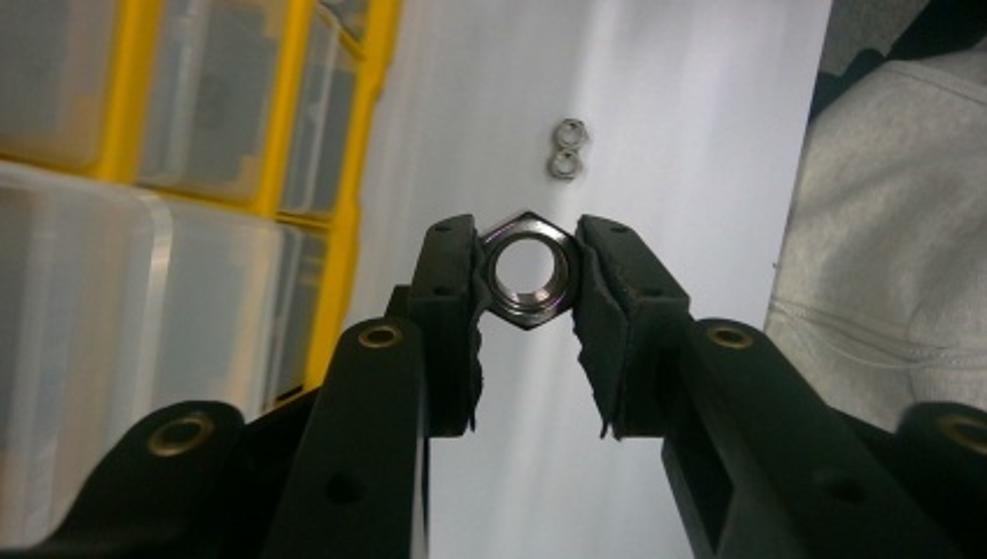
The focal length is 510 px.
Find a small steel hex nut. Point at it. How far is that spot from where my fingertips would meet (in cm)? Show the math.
Where the fingertips would meet: pixel (515, 257), depth ≈ 10.8 cm
Small steel hex nut: pixel (524, 308), depth ≈ 11.3 cm
Forward = object depth - fingertip depth = 11.3 - 10.8 = 0.5 cm
Right of the fingertips ≈ 0.2 cm
Down from the fingertips ≈ 1.1 cm
Straight-line distance = √(forward² + right² + down²) = √(0.5² + 0.2² + 1.1²) = 1.2 cm
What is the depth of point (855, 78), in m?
0.423
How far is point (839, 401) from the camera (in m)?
0.350
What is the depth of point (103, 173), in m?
0.172
